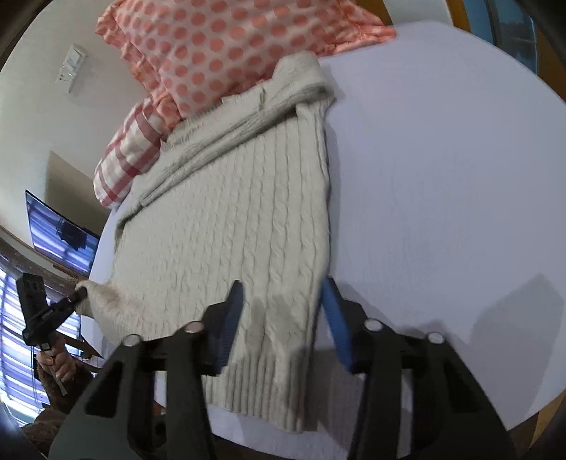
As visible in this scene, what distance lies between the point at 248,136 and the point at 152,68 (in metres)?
0.376

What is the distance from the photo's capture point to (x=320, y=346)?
10.1 cm

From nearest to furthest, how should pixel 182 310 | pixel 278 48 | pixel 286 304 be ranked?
pixel 286 304 → pixel 182 310 → pixel 278 48

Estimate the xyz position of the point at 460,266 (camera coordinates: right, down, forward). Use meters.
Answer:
(0.085, 0.016, 0.078)

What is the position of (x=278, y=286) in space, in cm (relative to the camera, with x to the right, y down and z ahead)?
(-0.3, 3.3, 12.7)

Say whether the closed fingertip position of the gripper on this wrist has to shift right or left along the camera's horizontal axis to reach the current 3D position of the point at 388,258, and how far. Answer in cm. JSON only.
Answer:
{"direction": "right", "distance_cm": 5.1}

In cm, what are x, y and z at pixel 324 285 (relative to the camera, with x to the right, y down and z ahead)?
(2.1, 2.7, 10.7)

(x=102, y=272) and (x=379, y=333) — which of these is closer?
(x=379, y=333)

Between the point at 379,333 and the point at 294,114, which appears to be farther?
the point at 294,114

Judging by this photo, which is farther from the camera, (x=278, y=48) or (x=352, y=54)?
(x=278, y=48)

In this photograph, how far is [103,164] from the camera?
0.465 meters

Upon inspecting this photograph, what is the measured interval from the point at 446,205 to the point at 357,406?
0.113 m

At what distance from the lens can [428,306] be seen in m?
0.079

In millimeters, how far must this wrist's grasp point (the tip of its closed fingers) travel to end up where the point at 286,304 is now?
11

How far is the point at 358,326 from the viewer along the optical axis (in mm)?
74

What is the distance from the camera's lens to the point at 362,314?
8.0 cm

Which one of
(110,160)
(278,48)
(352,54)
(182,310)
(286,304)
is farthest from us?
(110,160)

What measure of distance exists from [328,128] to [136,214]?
393mm

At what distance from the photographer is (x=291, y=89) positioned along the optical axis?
8.61 inches

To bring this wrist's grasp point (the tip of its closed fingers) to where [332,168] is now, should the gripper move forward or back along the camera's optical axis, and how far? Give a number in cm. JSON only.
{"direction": "forward", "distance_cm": 2.2}

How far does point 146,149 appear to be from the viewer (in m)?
0.430

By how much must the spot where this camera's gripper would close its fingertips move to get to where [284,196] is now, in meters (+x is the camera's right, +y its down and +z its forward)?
(-0.001, -0.063, 0.034)

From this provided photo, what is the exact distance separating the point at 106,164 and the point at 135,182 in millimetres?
168

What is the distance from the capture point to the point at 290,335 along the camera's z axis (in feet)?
0.351

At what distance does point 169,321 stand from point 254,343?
0.099m

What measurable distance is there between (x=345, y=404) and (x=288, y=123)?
0.242 metres

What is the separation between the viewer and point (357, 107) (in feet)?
0.573
